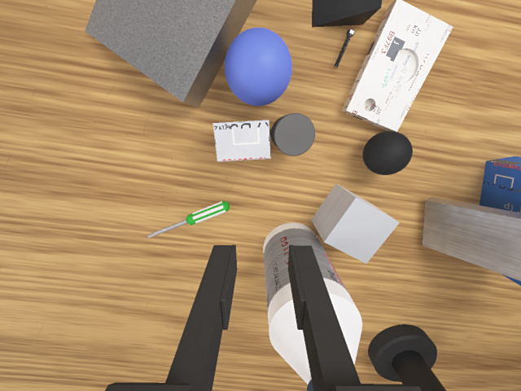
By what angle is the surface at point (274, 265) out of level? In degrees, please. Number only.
90
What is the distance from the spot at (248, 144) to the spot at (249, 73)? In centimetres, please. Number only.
5.2
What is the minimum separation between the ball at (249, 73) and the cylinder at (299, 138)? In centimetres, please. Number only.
1.5
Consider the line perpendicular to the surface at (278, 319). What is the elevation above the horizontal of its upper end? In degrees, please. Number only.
32
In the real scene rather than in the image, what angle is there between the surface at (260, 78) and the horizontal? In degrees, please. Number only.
23
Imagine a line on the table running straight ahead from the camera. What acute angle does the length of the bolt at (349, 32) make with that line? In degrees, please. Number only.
26
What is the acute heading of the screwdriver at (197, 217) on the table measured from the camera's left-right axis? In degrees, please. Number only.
22
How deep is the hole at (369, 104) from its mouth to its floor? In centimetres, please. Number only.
0.7
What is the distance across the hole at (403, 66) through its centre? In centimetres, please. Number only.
2.9
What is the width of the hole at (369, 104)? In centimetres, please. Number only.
1.2
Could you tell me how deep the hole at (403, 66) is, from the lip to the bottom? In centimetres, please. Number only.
0.4
